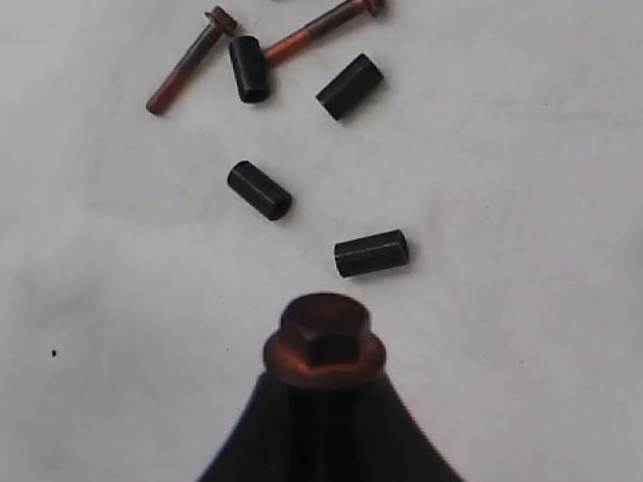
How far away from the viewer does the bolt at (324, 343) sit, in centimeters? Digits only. 9.4
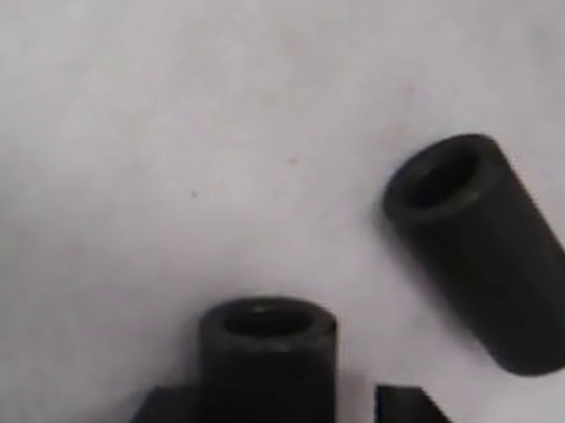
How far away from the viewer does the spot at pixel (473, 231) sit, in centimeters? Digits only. 11.9
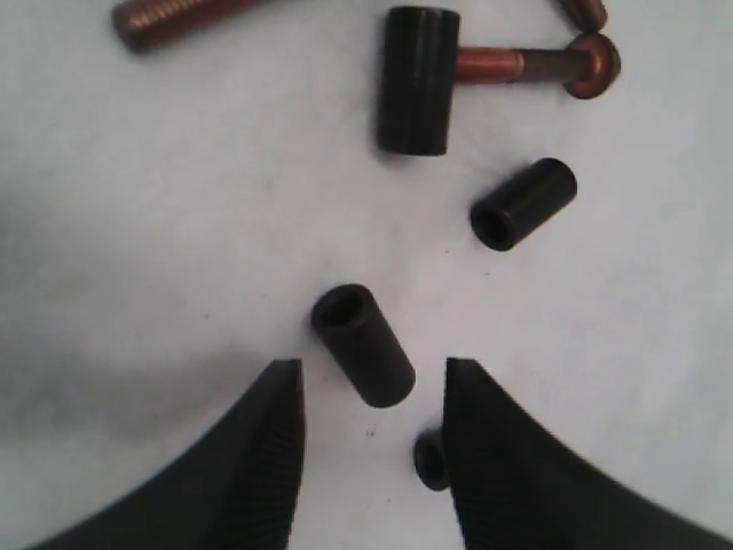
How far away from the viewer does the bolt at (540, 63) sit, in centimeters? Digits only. 17.0
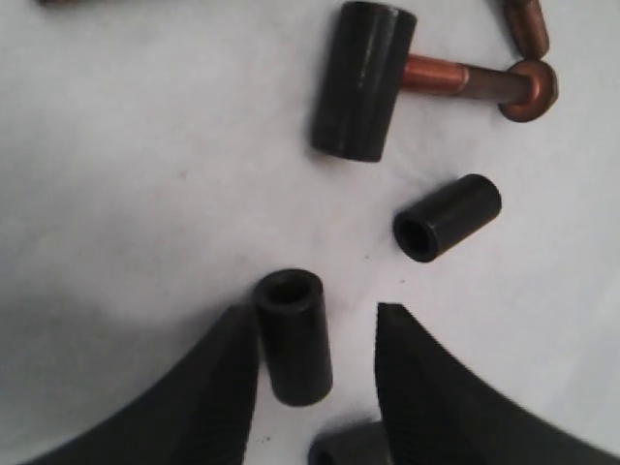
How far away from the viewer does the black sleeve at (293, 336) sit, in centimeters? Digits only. 11.4
